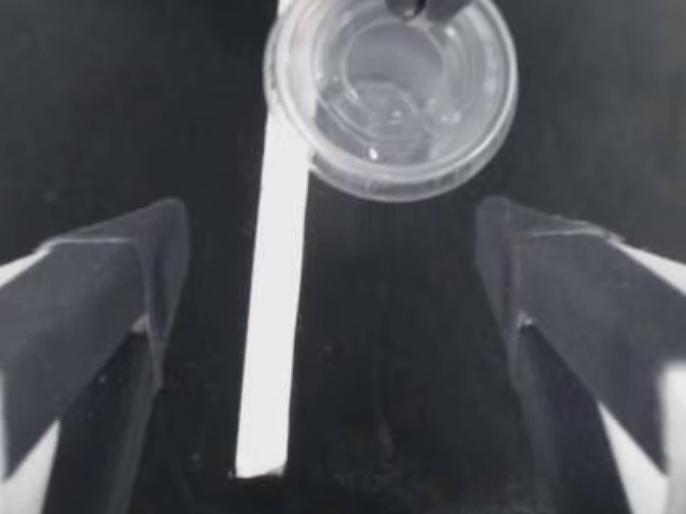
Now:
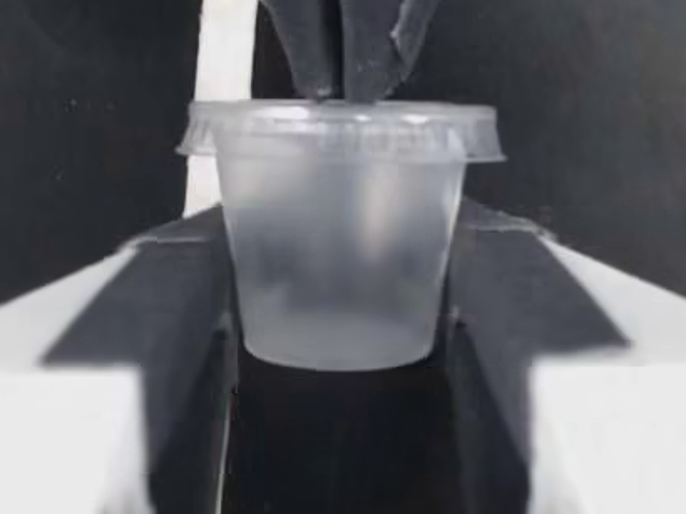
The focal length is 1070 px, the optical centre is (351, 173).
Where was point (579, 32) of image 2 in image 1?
out of view
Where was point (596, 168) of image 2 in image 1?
[587, 100]
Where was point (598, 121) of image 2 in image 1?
[588, 64]
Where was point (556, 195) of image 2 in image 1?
[555, 120]
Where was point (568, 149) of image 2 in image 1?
[564, 86]
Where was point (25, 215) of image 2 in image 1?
[145, 128]
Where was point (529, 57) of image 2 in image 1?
[535, 14]
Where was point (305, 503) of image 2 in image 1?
[359, 348]
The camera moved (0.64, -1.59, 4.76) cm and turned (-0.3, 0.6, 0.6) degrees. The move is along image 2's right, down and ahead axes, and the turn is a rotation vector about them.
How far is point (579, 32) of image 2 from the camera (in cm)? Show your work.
In image 1: out of view, so can't triangulate
Estimated depth ~ 17.7 cm
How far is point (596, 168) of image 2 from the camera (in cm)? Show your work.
In image 1: (587, 100)
Lens distortion: small
Without the rotation = (587, 100) rotated by (0.3, -0.6, -0.6) degrees = (575, 92)
Disparity in y = 92 - 168 = -76 px
Pixels from centre = 92 - 173 = -81 px
Depth = (focal length * move down - pixels from centre * move ahead) / disparity = (1070 * (-1.59) - (-81) * 4.76) / (-76) = (-1701.3 - (-385.56)) / (-76) = -1315.74 / (-76) = 17.3 cm
